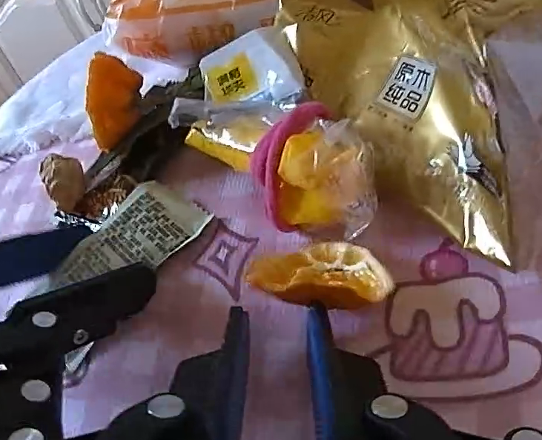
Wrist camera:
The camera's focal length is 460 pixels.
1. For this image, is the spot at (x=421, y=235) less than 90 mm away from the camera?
no
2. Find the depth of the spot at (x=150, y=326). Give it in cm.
approx. 14.9 cm
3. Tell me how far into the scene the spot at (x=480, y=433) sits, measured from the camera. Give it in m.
approx. 0.099 m
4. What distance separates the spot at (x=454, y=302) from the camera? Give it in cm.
approx. 12.5 cm
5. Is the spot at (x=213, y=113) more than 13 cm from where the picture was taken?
yes
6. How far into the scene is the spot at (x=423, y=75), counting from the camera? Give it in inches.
approx. 5.5 in
